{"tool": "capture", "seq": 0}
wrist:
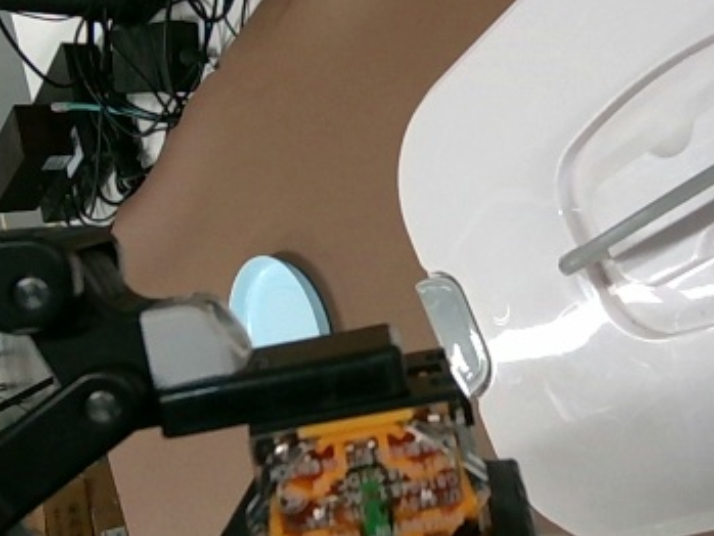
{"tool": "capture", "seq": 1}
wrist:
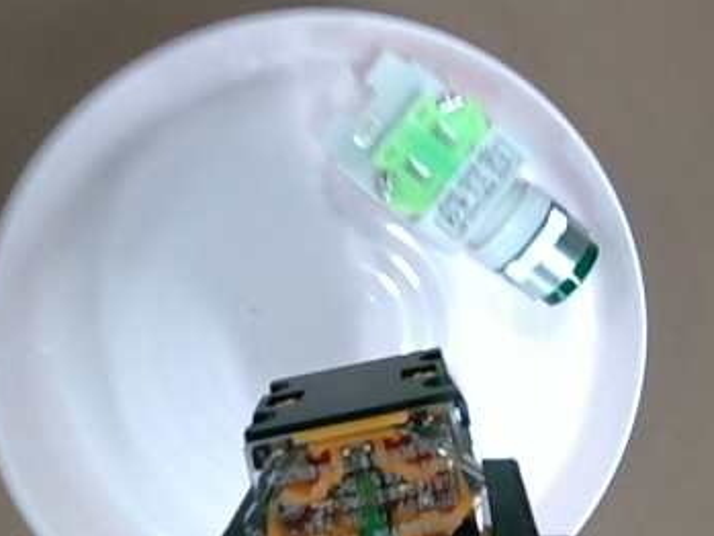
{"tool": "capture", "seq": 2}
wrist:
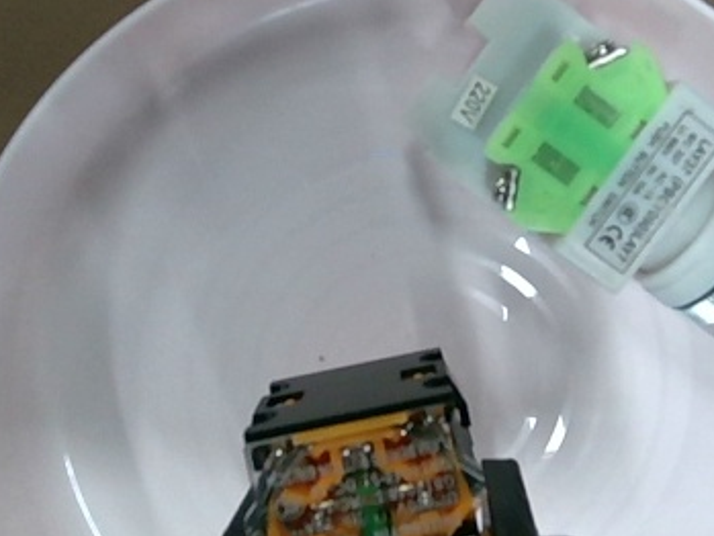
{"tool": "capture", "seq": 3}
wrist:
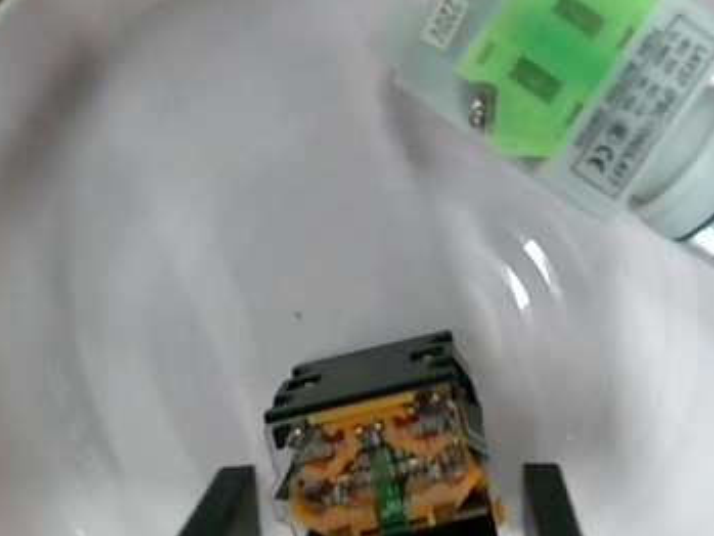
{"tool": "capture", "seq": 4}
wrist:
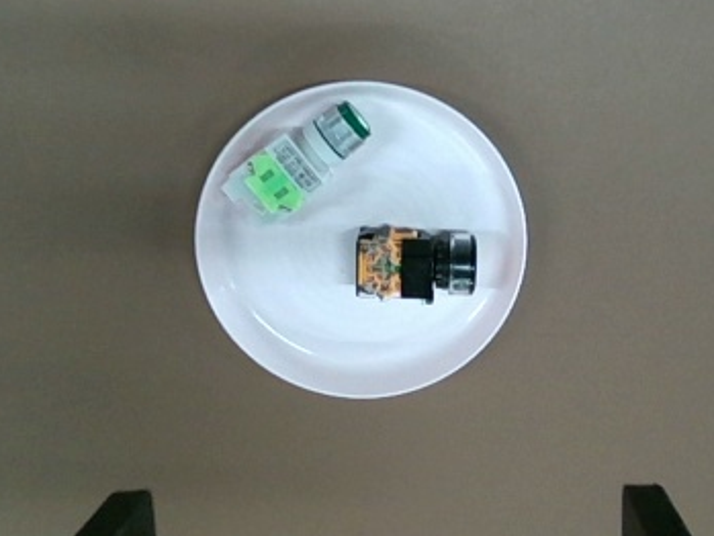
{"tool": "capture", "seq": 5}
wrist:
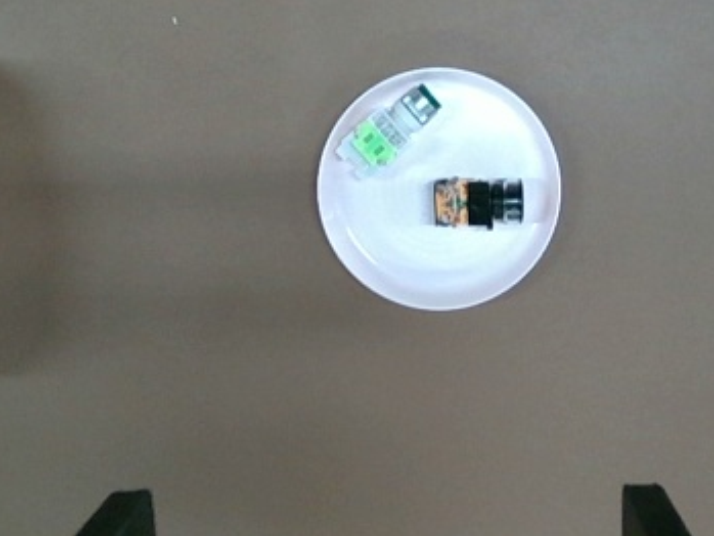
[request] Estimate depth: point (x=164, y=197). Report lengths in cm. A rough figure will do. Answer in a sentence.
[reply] The estimated depth of point (x=164, y=197) from the camera is 64 cm.
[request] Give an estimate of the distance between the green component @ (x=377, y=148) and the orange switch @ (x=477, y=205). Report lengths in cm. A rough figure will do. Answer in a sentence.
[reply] The segment joining the green component @ (x=377, y=148) and the orange switch @ (x=477, y=205) has a length of 9 cm.
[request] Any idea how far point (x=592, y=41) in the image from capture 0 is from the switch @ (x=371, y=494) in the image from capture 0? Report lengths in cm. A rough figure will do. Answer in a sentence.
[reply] The distance separating point (x=592, y=41) in the image from capture 0 and the switch @ (x=371, y=494) in the image from capture 0 is roughly 25 cm.
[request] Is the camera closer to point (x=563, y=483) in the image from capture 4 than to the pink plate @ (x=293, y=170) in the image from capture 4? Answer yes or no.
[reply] No
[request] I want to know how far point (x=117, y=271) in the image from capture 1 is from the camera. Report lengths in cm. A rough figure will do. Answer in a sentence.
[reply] The estimated depth of point (x=117, y=271) in the image from capture 1 from the camera is 23 cm.
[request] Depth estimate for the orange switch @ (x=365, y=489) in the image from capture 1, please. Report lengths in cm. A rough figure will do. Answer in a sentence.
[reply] The orange switch @ (x=365, y=489) in the image from capture 1 lies at roughly 13 cm from the camera.
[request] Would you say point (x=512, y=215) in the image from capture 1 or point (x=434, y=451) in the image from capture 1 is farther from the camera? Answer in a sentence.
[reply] Checking point (x=512, y=215) in the image from capture 1 against point (x=434, y=451) in the image from capture 1, the farther from the camera turns out to be point (x=512, y=215) in the image from capture 1.
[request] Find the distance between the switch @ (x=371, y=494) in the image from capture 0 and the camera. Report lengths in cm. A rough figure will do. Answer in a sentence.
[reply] The distance between the lens and the switch @ (x=371, y=494) in the image from capture 0 is 12 cm.
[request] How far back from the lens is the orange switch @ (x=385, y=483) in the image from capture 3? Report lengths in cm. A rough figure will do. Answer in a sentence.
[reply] The range from the camera to the orange switch @ (x=385, y=483) in the image from capture 3 is 14 cm.
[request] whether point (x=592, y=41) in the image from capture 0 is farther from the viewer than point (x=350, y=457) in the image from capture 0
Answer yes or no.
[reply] Yes
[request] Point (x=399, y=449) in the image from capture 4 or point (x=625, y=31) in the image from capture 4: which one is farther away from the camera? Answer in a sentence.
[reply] Of point (x=399, y=449) in the image from capture 4 and point (x=625, y=31) in the image from capture 4, the more distant from the viewpoint is point (x=399, y=449) in the image from capture 4.
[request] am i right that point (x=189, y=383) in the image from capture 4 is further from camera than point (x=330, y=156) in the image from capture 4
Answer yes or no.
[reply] Yes
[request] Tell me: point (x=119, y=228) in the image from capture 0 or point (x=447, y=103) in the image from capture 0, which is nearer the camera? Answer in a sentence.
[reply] Looking at point (x=119, y=228) in the image from capture 0 and point (x=447, y=103) in the image from capture 0, the camera sits closer to point (x=447, y=103) in the image from capture 0.
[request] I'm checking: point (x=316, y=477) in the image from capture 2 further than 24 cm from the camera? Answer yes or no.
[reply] No
